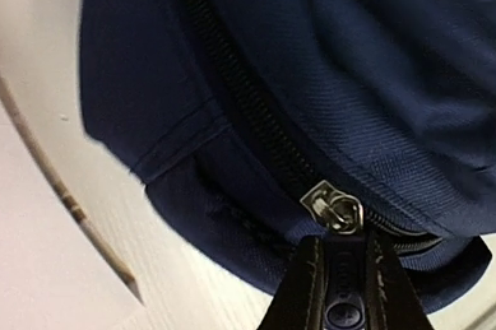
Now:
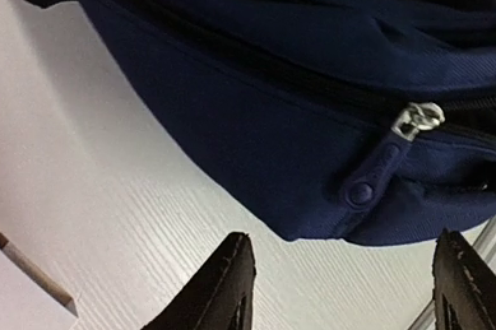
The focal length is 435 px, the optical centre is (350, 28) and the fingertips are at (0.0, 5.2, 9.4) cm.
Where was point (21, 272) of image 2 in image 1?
[92, 247]
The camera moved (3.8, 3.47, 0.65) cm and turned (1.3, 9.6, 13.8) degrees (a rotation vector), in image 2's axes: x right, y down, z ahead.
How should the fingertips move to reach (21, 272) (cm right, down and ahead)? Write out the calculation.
Match in image 1: (92, 247)
Lens distortion: too large to triangulate
Depth by eye ≈ 15.5 cm
Right of the camera ≈ -17.0 cm
Down from the camera ≈ 12.6 cm
Offset = (right, down, depth) - fingertips = (-17.0, 12.6, 15.5) - (0.0, 5.2, 9.4) = (-17.0, 7.4, 6.1) cm
If I closed now, would that point be between the fingertips? no
